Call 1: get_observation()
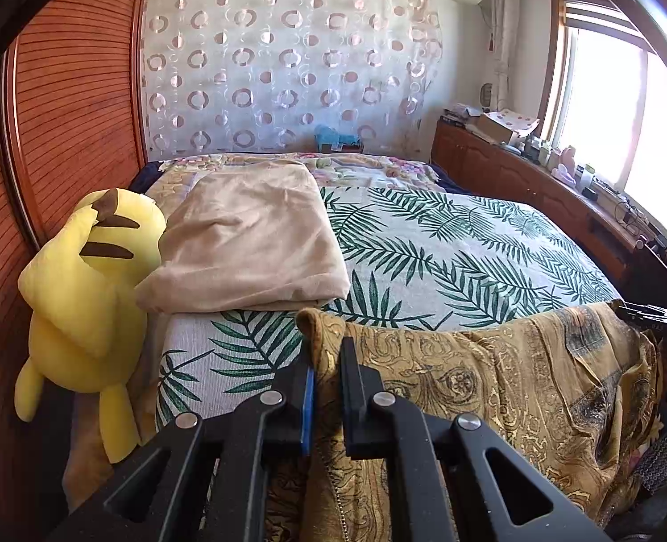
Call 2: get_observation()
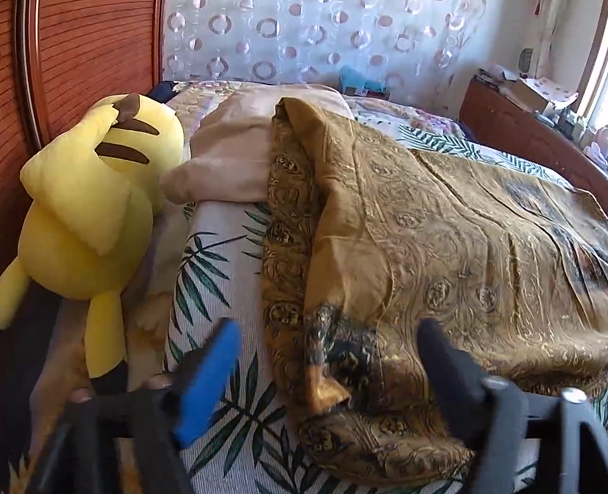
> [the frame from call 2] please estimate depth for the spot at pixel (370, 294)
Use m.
The spot at pixel (370, 294) appears at a camera distance of 0.16 metres.
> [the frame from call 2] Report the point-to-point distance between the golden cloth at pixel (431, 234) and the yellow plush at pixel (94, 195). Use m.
The segment joining the golden cloth at pixel (431, 234) and the yellow plush at pixel (94, 195) has a length of 0.36 metres.
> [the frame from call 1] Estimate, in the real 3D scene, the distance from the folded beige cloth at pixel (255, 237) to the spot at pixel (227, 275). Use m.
The distance separating the folded beige cloth at pixel (255, 237) and the spot at pixel (227, 275) is roughly 0.05 metres.
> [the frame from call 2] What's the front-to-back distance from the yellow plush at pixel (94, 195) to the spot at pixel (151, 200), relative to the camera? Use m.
The spot at pixel (151, 200) is more remote from the camera than the yellow plush at pixel (94, 195) by 0.14 metres.
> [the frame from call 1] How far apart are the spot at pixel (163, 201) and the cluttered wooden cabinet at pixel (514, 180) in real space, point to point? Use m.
The vector from the spot at pixel (163, 201) to the cluttered wooden cabinet at pixel (514, 180) has a length of 1.80 metres.
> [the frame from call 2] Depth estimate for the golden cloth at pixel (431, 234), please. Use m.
The golden cloth at pixel (431, 234) appears at a camera distance of 0.19 metres.
